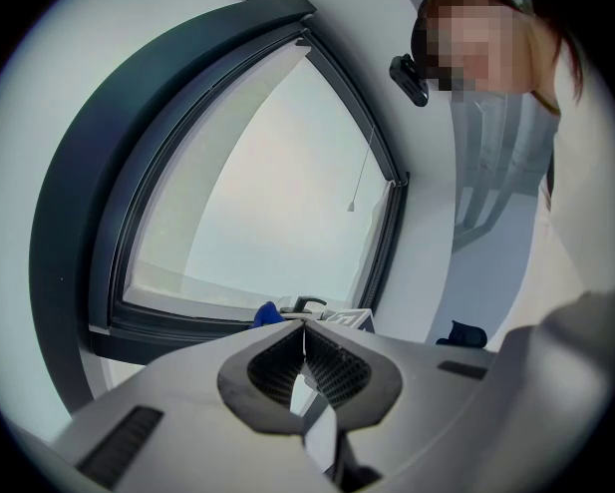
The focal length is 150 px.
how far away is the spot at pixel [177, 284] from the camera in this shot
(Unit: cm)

21.9

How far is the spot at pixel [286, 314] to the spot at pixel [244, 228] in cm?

20.3

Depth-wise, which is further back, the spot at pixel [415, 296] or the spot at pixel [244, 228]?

spot at pixel [415, 296]

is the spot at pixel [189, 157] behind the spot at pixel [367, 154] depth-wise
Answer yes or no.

No.

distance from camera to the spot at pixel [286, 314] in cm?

30.5

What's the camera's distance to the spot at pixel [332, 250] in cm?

51.1

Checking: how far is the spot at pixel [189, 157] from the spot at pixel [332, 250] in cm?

45.9

